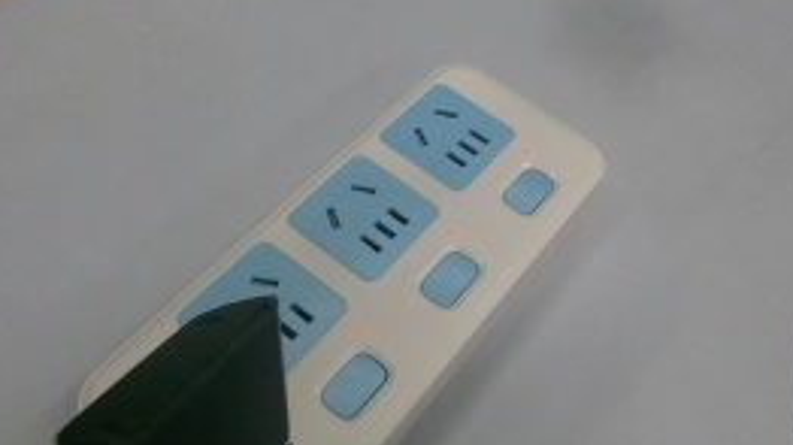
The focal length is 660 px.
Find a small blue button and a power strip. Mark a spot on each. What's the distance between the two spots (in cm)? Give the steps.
Small blue button: pixel (358, 382), depth: about 17.7 cm
Power strip: pixel (398, 252), depth: about 19.6 cm
Offset across the image: about 3.7 cm
Depth offset = 19.6 - 17.7 = 1.9 cm
Straight-line distance = sqrt(offset across the image^2 + depth offset^2) = sqrt(3.7^2 + 1.9^2) = 4.2 cm
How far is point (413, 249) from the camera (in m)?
0.197
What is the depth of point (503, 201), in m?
0.210
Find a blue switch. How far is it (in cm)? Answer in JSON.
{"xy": [531, 189], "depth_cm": 21.4}
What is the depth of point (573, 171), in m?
0.220
